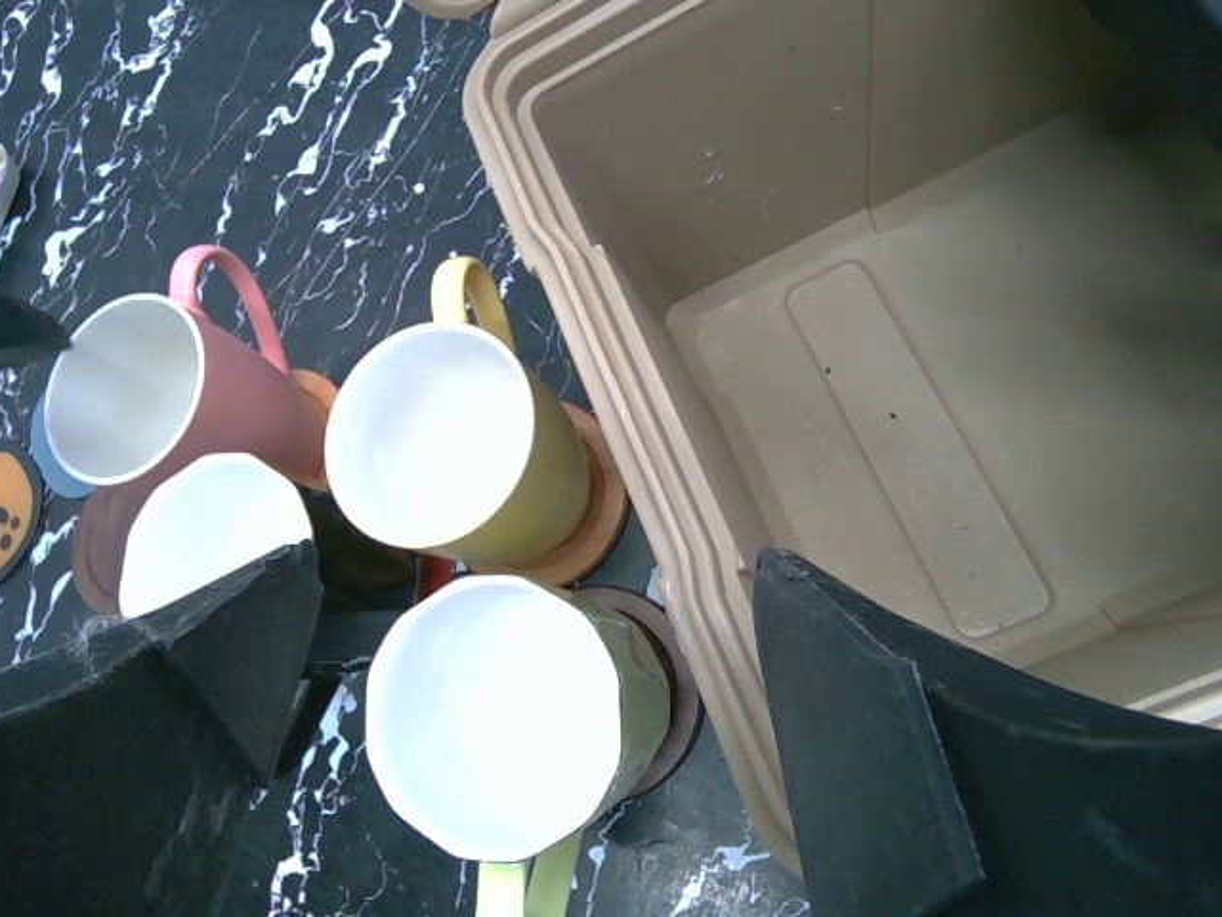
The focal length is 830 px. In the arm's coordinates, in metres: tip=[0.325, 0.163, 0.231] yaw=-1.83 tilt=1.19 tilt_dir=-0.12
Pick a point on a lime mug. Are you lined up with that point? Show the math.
Lime mug: at (497, 717)
Going straight down, the gripper lands at: (719, 646)
Gap right in the image ≈ -0.051 m
Gap up in the image ≈ -0.026 m
Image right, in the arm's axes = (cos(yaw), sin(yaw)) = (cos(-1.83), sin(-1.83)) = (-0.256, -0.967)
Image up, in the arm's axes = (-sin(yaw), cos(yaw)) = (0.967, -0.256)
Move = gap right × image right + gap up × image up = -0.051 × (-0.256, -0.967) + (-0.026) × (0.967, -0.256) = (-0.012, 0.056) m
New position = tip + move = (0.325, 0.163) + (-0.012, 0.056) = (0.313, 0.219) m
Distance to move = √((-0.012)² + 0.056²) = 0.057 m
Lined up (within 0.02 m)? 0.057 ≥ 0.02, so no
